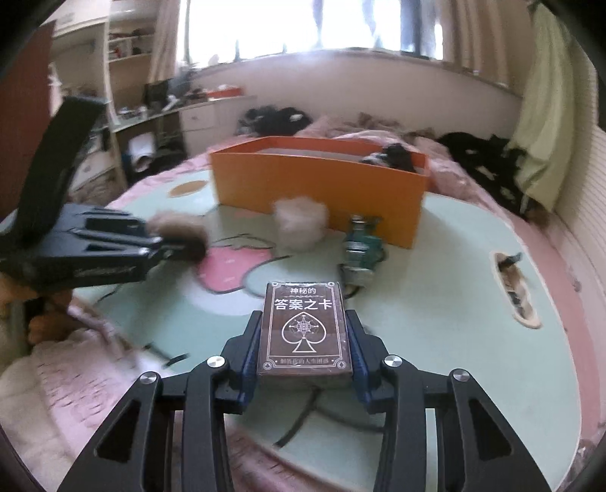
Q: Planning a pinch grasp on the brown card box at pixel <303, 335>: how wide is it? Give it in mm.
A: 37 mm
